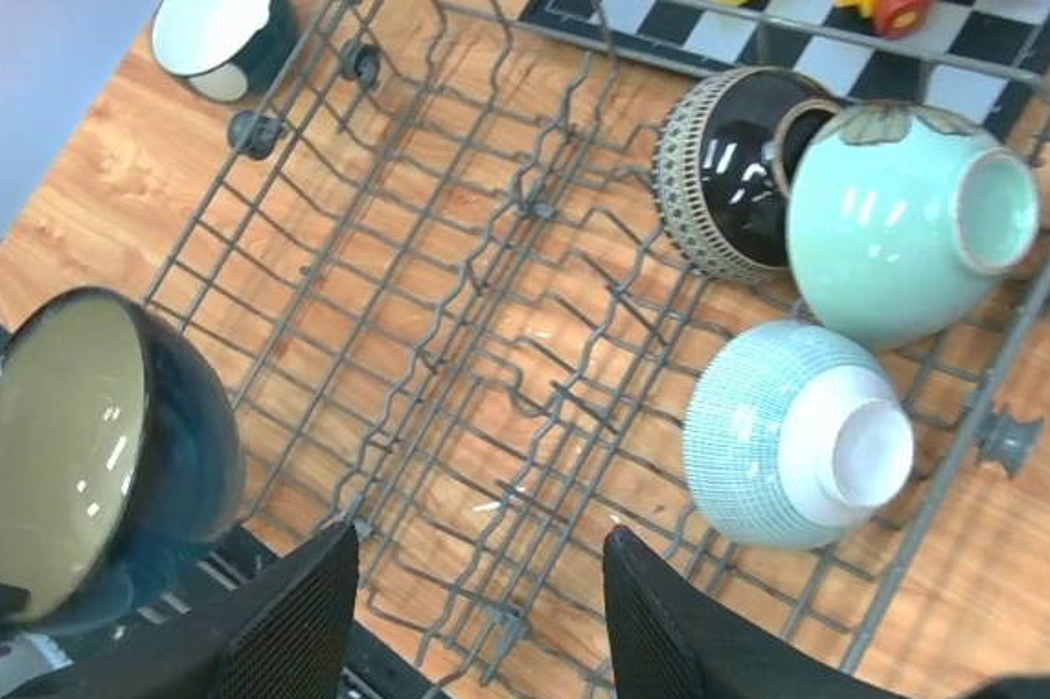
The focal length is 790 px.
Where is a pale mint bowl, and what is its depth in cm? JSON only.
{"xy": [914, 206], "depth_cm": 33.4}
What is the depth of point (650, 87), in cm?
51.2
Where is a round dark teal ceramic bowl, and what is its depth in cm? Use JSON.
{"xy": [96, 469], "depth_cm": 26.5}
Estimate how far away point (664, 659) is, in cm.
8.6
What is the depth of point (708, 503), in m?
0.36
